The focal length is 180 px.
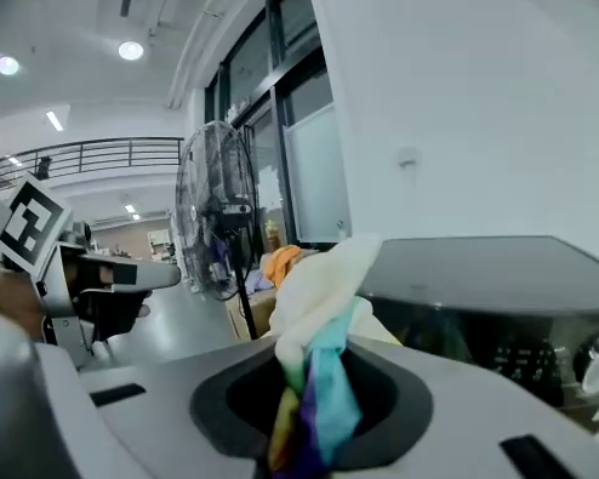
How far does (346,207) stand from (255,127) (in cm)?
182.3

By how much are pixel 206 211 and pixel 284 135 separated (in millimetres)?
1531

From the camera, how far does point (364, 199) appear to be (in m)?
1.001

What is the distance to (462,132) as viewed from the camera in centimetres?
57.4

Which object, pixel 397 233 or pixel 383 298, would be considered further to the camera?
pixel 397 233

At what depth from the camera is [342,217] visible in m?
1.567

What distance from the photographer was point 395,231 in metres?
0.912

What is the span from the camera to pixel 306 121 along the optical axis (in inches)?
66.06

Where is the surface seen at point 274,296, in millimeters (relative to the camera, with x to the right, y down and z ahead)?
(-177, 397, 1244)

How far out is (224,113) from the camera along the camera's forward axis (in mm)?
3117

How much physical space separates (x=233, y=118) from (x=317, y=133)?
1.709 meters

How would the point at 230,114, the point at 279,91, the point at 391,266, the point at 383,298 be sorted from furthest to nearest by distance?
the point at 230,114
the point at 279,91
the point at 391,266
the point at 383,298

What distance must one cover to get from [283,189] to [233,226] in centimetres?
123.7

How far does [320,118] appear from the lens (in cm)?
153.9

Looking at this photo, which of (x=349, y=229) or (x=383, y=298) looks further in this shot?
(x=349, y=229)

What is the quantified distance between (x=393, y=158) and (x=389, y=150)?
46 mm

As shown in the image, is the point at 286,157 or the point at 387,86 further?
the point at 286,157

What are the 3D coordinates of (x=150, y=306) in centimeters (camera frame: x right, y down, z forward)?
(-250.9, 108.6, 254.1)

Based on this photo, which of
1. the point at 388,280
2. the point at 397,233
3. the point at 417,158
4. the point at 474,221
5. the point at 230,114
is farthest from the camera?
the point at 230,114

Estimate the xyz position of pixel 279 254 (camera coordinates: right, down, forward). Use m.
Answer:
(-0.165, 0.119, 1.500)

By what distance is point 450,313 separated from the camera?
0.160 m

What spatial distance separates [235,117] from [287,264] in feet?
8.016

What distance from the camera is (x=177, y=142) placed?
4.390 metres
